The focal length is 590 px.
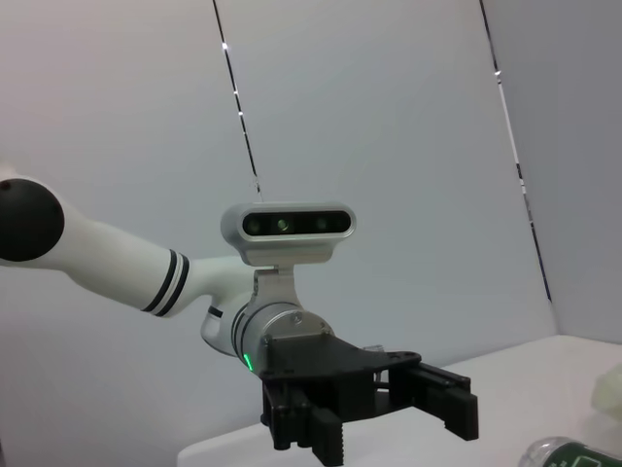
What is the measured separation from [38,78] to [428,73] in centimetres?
55.1

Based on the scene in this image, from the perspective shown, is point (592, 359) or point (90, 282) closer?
point (90, 282)

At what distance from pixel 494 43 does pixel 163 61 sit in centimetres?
49.0

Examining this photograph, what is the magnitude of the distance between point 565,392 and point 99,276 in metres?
0.512

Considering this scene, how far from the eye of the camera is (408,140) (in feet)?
2.903

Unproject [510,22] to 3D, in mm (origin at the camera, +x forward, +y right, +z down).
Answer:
(852, 277, -304)

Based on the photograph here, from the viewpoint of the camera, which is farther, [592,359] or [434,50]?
[434,50]

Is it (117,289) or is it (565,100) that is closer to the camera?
(117,289)

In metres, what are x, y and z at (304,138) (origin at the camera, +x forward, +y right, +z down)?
(0.860, -0.019, -0.141)

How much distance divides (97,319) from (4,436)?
0.189m

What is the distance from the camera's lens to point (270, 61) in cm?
85.4

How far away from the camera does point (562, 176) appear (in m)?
0.824

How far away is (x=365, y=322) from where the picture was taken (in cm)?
86.9

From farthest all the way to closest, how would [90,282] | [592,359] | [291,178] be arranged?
[291,178] > [592,359] > [90,282]

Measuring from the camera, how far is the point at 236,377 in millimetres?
822

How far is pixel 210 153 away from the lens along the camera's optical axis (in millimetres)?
836

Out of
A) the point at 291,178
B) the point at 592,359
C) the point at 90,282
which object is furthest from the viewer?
the point at 291,178

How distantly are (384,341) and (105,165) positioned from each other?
46.8cm

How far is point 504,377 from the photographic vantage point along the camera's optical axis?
0.770m

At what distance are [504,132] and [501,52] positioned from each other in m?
0.119

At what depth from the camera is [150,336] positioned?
0.804 meters

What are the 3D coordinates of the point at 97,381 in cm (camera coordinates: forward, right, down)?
(79.2, -29.3, 19.6)

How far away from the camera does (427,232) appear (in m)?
0.886
